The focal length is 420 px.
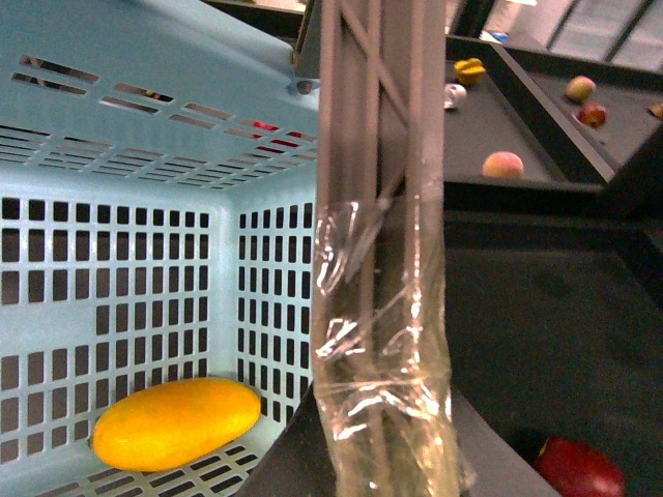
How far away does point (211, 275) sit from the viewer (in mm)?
353

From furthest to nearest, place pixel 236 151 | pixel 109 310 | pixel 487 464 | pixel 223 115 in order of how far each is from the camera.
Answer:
pixel 109 310
pixel 236 151
pixel 223 115
pixel 487 464

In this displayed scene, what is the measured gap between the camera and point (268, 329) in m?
0.34

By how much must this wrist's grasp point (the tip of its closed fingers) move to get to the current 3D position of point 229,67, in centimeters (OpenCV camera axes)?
(-4.3, -8.3, 3.5)

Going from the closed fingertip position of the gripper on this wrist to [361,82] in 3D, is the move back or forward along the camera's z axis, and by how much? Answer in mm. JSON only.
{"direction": "back", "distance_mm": 32}

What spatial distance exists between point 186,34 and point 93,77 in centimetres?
4.4

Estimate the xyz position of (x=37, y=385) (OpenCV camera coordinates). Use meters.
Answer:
(-0.202, 0.091, 0.282)

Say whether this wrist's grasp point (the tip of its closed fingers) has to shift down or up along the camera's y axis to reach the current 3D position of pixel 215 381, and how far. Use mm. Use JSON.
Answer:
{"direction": "down", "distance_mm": 77}

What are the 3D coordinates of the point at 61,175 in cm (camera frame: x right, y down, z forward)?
(-17.8, -5.2, 27.1)

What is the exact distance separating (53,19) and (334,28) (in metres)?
0.09

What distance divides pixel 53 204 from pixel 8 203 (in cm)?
2.4

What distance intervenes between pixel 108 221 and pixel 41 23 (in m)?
0.22

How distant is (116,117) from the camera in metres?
0.17

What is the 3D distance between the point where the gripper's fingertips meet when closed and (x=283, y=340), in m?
0.23

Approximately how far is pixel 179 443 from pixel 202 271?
0.437ft

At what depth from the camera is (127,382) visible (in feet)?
1.04

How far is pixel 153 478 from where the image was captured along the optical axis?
10.77 inches

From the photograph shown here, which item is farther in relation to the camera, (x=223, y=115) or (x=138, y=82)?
(x=223, y=115)

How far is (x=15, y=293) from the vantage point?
0.27 meters

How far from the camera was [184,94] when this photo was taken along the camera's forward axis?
149mm

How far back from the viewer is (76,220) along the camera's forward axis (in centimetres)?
28.8

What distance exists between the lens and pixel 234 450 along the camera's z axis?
0.31m

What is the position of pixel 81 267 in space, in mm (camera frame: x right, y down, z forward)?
(-179, 10, 293)

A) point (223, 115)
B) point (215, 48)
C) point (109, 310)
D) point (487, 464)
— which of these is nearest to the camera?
point (487, 464)

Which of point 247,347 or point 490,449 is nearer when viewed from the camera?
point 490,449

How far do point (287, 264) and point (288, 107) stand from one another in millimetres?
167
